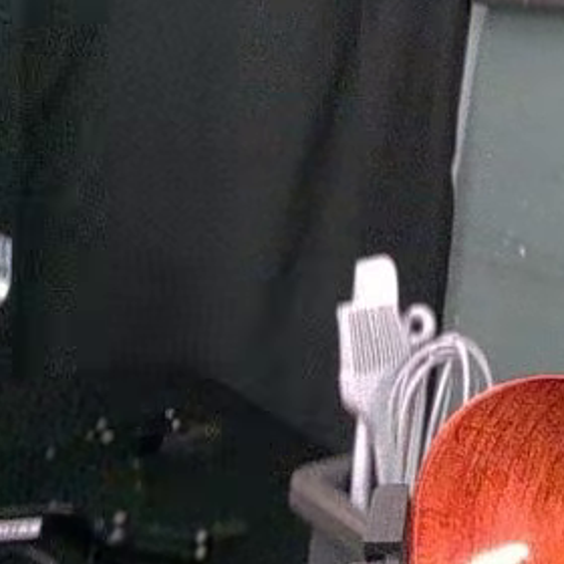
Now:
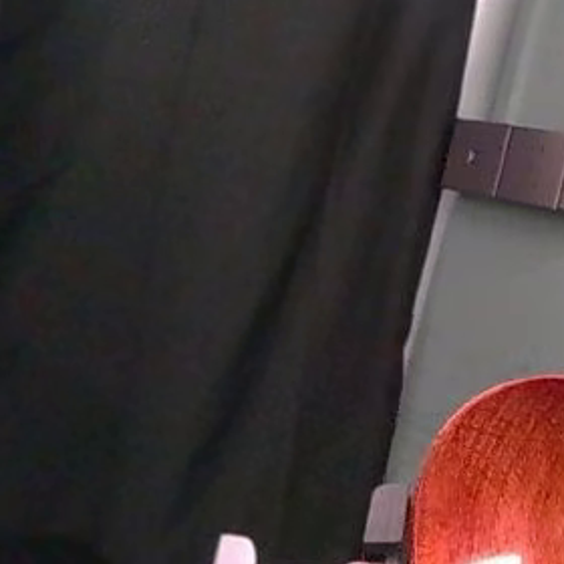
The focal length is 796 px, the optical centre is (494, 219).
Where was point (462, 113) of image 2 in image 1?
out of view
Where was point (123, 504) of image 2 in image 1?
[215, 332]
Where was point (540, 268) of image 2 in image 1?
out of view
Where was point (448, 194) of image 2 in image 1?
[479, 9]
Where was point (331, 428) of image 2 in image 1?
[393, 247]
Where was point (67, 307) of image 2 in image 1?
[134, 151]
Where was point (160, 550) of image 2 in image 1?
[254, 371]
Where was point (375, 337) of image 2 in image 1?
[424, 157]
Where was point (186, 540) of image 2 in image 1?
[276, 360]
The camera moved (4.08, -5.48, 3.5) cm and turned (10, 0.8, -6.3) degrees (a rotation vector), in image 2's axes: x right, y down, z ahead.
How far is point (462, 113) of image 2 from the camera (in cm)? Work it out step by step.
In image 1: out of view, so can't triangulate
Depth ≈ 98.3 cm
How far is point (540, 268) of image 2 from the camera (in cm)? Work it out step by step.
In image 1: out of view, so can't triangulate
Depth ≈ 90.0 cm
